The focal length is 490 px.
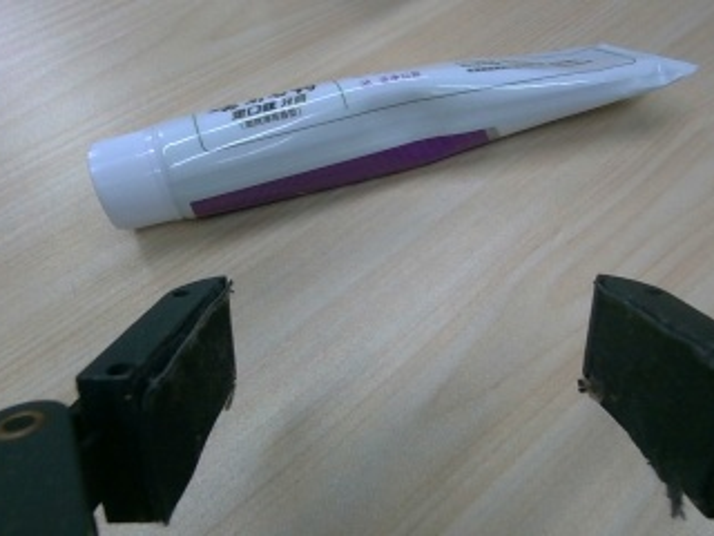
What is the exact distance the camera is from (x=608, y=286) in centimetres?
8.8

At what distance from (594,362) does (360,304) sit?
0.224 ft

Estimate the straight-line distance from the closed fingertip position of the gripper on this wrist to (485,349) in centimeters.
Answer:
3.5

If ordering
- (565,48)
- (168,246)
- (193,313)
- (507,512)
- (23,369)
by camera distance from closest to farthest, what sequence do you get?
(193,313) < (507,512) < (23,369) < (168,246) < (565,48)

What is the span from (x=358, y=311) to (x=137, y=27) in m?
0.170

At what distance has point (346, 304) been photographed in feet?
0.468

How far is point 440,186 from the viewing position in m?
0.165

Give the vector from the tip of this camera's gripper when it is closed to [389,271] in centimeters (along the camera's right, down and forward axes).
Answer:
(-0.3, -0.7, 3.5)

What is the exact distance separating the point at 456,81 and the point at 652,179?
0.255ft

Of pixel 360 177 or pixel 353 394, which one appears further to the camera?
pixel 360 177

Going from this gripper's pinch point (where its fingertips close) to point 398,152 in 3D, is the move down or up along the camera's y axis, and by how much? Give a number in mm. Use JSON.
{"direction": "up", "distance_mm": 45}

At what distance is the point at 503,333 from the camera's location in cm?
13.7

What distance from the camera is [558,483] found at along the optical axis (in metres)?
0.116

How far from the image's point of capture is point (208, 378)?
0.281 ft

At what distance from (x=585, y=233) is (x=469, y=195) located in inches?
1.54

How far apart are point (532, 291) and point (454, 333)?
0.093 ft

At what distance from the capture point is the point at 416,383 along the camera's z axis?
0.427 feet

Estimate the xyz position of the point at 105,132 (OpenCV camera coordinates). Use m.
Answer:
(-0.093, -0.050, 0.182)

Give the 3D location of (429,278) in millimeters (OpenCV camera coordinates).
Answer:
(22, 3, 147)

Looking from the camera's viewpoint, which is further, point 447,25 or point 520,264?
point 447,25

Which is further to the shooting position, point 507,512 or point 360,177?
point 360,177

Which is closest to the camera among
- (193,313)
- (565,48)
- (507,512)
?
(193,313)

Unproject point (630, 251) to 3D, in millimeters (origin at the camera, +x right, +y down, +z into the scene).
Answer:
(87, -5, 150)

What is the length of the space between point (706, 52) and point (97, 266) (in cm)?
25.1

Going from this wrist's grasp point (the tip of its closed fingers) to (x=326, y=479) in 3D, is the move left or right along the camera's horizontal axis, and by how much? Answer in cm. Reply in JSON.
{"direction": "left", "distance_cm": 2.1}

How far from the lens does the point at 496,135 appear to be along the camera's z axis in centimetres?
16.4

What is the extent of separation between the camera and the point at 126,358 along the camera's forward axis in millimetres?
68
